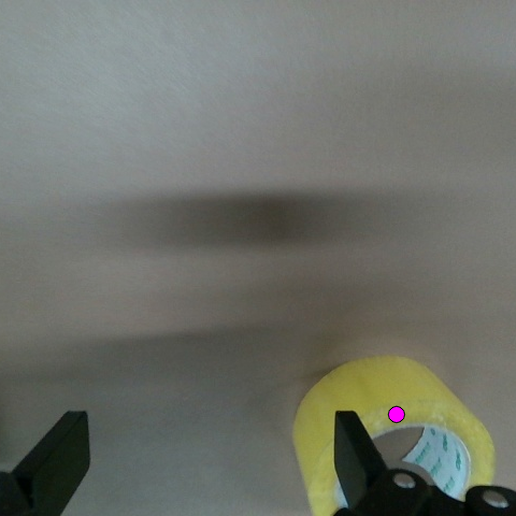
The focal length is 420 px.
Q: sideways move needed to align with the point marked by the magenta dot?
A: About 9.4 centimetres to the right.
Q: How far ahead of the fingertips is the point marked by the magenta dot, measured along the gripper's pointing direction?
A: The point marked by the magenta dot is 5.2 centimetres ahead.
